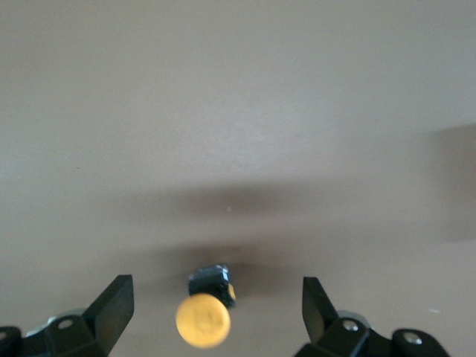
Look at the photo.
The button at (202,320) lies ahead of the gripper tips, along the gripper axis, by 37 millimetres.
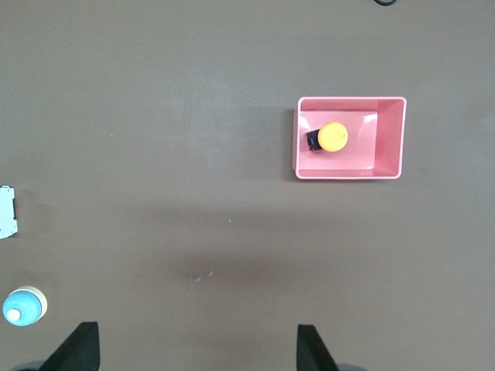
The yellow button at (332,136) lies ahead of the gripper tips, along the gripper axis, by 291 millimetres.
